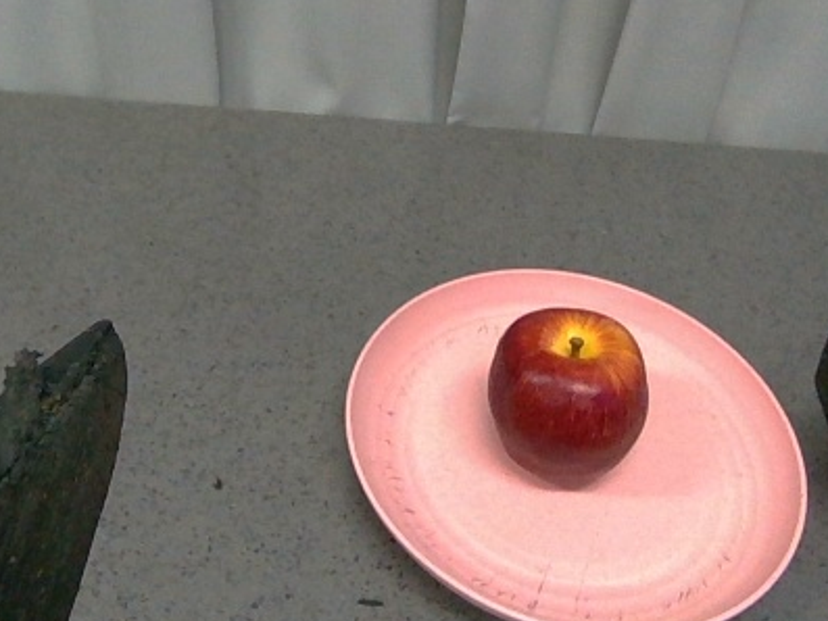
Q1. Suppose the photo fades out column by column, beginning on the left. Is the apple gone before the middle of the picture?
A1. No

Q2. Nudging the apple sideways with fingers on its left side in the camera's view: away from the gripper or toward the gripper?
A2. Away from the gripper

Q3. Which side of the salmon-pink plate seen at (653,553) do I nudge, left or right, so it ends up farther from the middle of the image?
A3. Left

